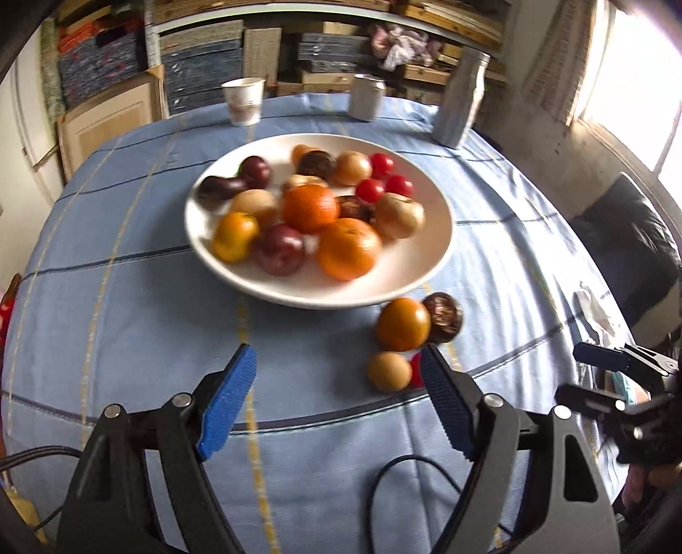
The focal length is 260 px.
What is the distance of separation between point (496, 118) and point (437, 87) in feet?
1.757

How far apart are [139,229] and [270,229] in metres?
0.183

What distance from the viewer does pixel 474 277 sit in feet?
0.787

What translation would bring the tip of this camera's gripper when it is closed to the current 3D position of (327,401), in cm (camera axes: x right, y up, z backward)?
(-0.7, -4.6, -3.3)

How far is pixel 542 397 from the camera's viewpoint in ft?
0.554

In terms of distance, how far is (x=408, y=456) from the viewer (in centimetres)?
14.4

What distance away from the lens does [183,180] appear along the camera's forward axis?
283 mm

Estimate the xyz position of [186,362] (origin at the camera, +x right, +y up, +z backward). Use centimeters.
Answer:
(-11.1, -6.0, -16.4)

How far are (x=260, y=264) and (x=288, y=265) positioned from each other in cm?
2.1

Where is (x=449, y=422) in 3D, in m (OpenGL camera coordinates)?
(0.040, -0.051, -0.079)

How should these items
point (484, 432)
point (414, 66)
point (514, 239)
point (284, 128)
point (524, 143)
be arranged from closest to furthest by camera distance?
point (484, 432)
point (514, 239)
point (284, 128)
point (414, 66)
point (524, 143)

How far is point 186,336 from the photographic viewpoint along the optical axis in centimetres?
17.5

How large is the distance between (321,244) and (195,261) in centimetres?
12.2

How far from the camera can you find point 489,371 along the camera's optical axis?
184 millimetres

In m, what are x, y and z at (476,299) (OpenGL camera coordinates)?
(0.132, -0.017, -0.225)

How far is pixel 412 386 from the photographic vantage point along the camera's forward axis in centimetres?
17.0

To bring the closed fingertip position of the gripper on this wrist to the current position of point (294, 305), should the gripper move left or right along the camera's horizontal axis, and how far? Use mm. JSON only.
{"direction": "left", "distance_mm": 26}

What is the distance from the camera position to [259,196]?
0.698 feet

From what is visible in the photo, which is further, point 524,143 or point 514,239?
point 524,143

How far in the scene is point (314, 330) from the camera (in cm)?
19.2

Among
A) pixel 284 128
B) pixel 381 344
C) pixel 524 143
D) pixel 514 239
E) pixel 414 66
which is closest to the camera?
pixel 381 344

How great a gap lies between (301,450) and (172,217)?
26.1 cm

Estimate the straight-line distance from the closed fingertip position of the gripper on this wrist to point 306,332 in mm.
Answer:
64

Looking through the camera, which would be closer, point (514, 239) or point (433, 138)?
point (514, 239)

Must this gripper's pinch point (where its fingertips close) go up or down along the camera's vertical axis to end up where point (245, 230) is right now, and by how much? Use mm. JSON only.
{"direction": "up", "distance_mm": 72}

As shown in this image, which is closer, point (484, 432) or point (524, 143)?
point (484, 432)

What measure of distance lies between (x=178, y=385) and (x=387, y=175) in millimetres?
298
